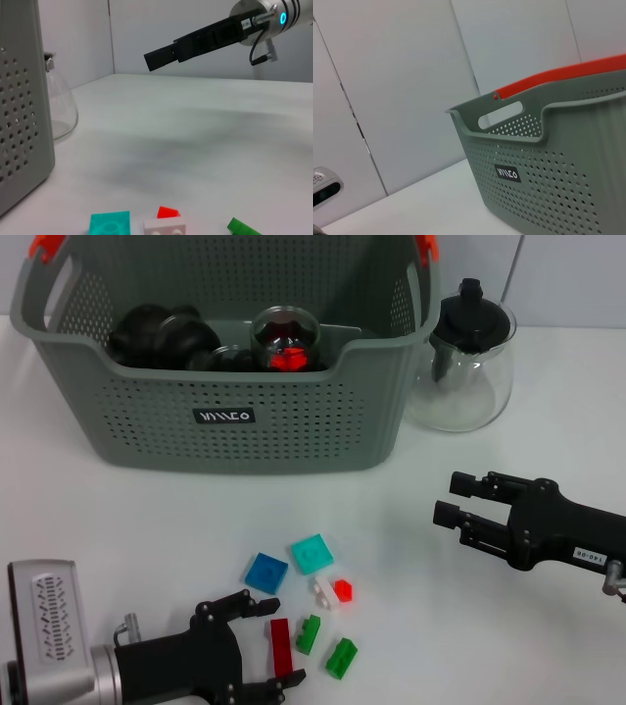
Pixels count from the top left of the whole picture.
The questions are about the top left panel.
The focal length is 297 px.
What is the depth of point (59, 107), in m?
0.43
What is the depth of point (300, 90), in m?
0.63
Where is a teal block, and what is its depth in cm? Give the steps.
Location: (109, 224)
Endpoints: (90, 223), (130, 223)
Apparent size = 130 - 90 = 40 px
Actual size ≈ 3.2 cm
Depth = focal length · actual size / apparent size = 297 · 3.2 / 40 = 23.8 cm
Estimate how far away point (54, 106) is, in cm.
42.4
